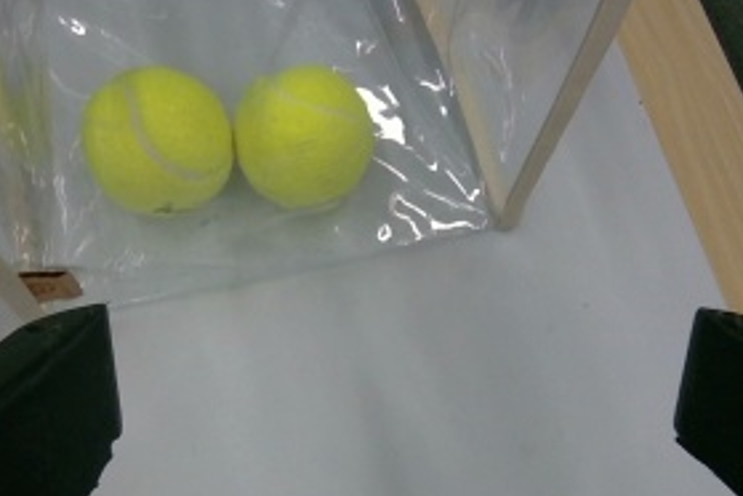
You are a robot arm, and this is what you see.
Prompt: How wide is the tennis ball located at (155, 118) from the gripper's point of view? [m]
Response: 0.063 metres.

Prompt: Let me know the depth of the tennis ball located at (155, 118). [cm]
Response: 24.2 centimetres.

